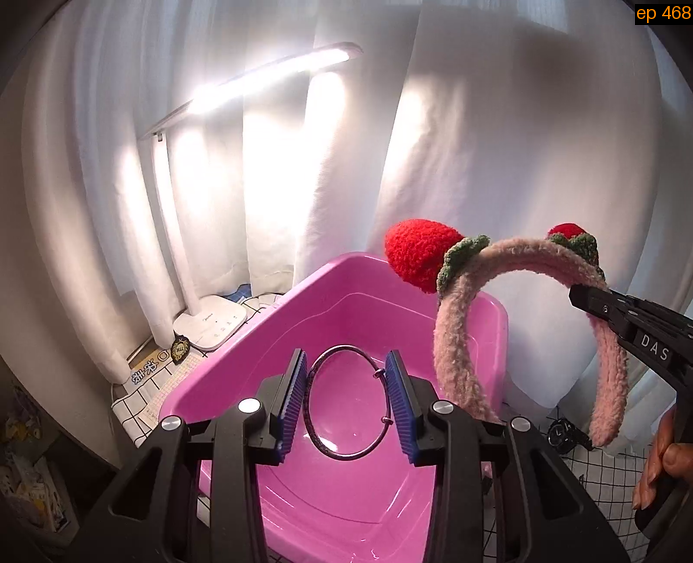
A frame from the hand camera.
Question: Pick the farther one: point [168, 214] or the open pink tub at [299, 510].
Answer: Point [168, 214].

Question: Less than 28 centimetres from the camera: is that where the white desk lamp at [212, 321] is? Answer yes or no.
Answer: No.

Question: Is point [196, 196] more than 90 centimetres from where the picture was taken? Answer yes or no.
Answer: No.

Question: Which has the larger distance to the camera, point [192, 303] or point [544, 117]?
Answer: Point [192, 303].

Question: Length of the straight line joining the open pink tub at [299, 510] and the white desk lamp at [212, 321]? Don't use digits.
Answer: Thirty-eight centimetres.

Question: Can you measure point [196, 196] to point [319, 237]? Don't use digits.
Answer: Twenty-five centimetres.

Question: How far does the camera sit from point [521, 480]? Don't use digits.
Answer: Four centimetres.

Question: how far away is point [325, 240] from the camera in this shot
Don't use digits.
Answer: Thirty-five centimetres.

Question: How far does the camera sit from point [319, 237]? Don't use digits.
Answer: Thirty-four centimetres.

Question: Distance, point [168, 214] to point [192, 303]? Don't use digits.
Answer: Nineteen centimetres.

